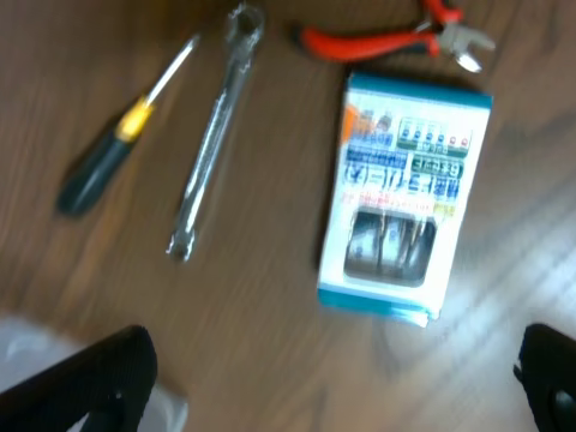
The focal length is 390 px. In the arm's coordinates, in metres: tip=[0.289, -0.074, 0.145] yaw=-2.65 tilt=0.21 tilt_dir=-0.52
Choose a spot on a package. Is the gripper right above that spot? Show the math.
Package: pixel (414, 124)
Where the gripper would land: (358, 218)
Error right in the picture ≈ 0.030 m
Error up in the picture ≈ 0.053 m
Picture right, in the arm's axes = (cos(yaw), sin(yaw)) = (cos(-2.65), sin(-2.65)) = (-0.882, -0.472)
Picture up, in the arm's axes = (-sin(yaw), cos(yaw)) = (0.472, -0.882)
Move = error right * picture right + error up * picture up = 0.030 * (-0.882, -0.472) + 0.053 * (0.472, -0.882) = (-0.001, -0.061) m
New position = tip + move = (0.289, -0.074) + (-0.001, -0.061) = (0.288, -0.135) m
Length of the move = sqrt((-0.001)^2 + (-0.061)^2) = 0.061 m
Lined up (within 0.02 m)? 0.061 >= 0.02, so no
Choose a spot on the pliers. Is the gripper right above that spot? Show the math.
Pliers: pixel (442, 35)
Where the gripper would land: (358, 218)
Error right in the picture ≈ 0.043 m
Error up in the picture ≈ 0.099 m
Picture right, in the arm's axes = (cos(yaw), sin(yaw)) = (cos(-2.65), sin(-2.65)) = (-0.882, -0.472)
Picture up, in the arm's axes = (-sin(yaw), cos(yaw)) = (0.472, -0.882)
Move = error right * picture right + error up * picture up = 0.043 * (-0.882, -0.472) + 0.099 * (0.472, -0.882) = (0.009, -0.108) m
New position = tip + move = (0.289, -0.074) + (0.009, -0.108) = (0.298, -0.182) m
Length of the move = sqrt(0.009^2 + (-0.108)^2) = 0.108 m
Lined up (within 0.02 m)? 0.108 >= 0.02, so no
